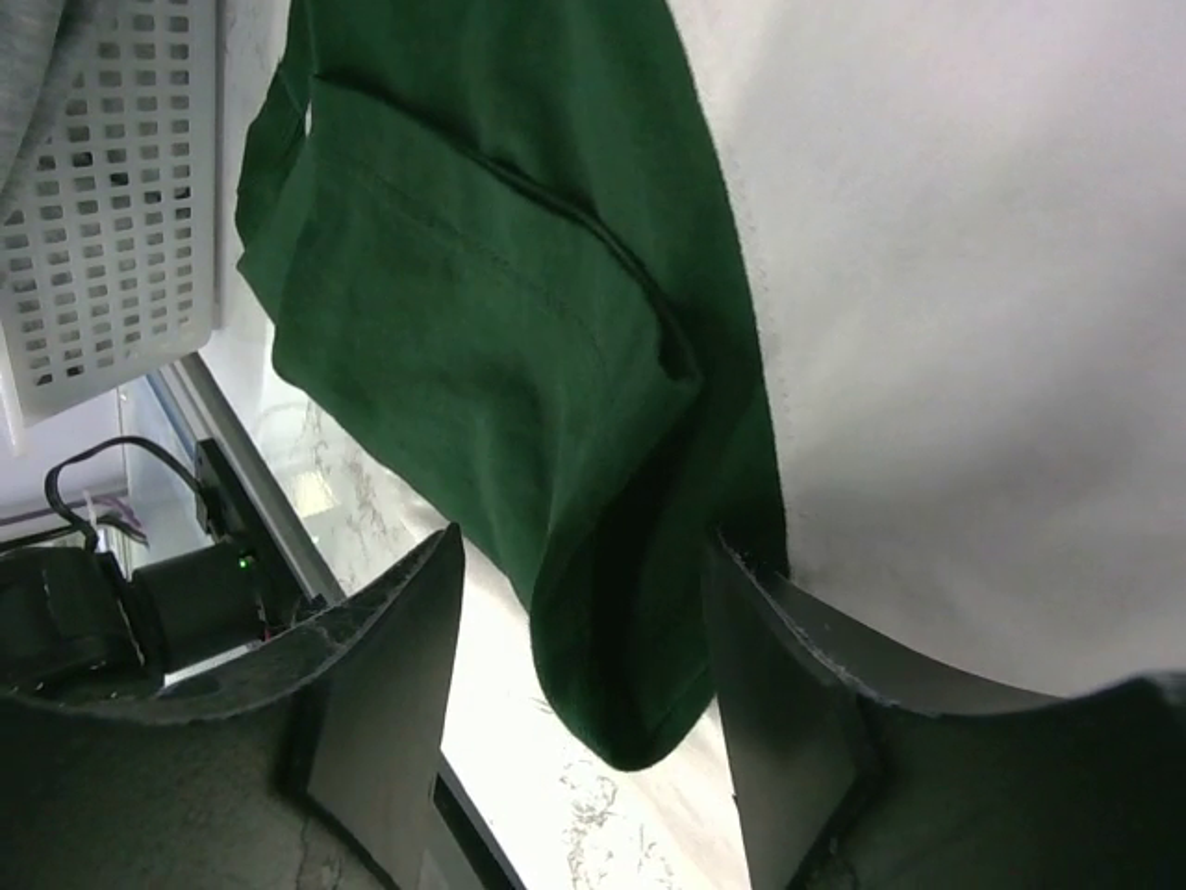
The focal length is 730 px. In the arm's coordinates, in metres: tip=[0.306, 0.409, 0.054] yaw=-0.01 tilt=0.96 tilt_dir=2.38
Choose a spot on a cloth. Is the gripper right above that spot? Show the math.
Cloth: pixel (492, 264)
Going straight down, the gripper lands at: (604, 538)
Gap right in the picture ≈ -0.051 m
Gap up in the picture ≈ 0.055 m
Picture right, in the arm's axes = (cos(yaw), sin(yaw)) = (cos(-0.01), sin(-0.01)) = (1.000, -0.010)
Picture up, in the arm's axes = (-sin(yaw), cos(yaw)) = (0.010, 1.000)
Move = gap right × picture right + gap up × picture up = -0.051 × (1.000, -0.010) + 0.055 × (0.010, 1.000) = (-0.050, 0.056) m
New position = tip + move = (0.306, 0.409) + (-0.050, 0.056) = (0.256, 0.465) m
Distance to move = √((-0.050)² + 0.056²) = 0.075 m
Lined up (within 0.02 m)? 0.075 ≥ 0.02, so no
